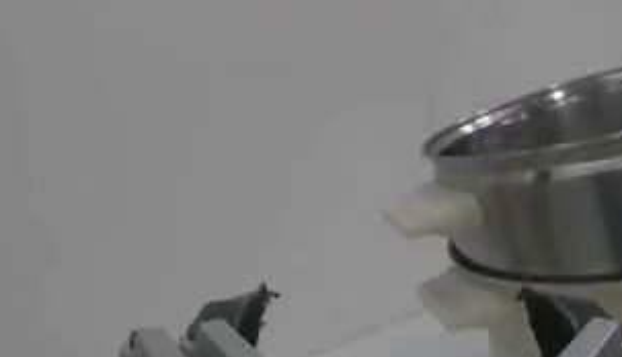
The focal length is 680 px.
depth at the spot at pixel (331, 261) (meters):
0.738
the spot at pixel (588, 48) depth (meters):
0.775
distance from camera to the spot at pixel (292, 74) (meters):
0.702
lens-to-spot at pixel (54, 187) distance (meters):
0.667
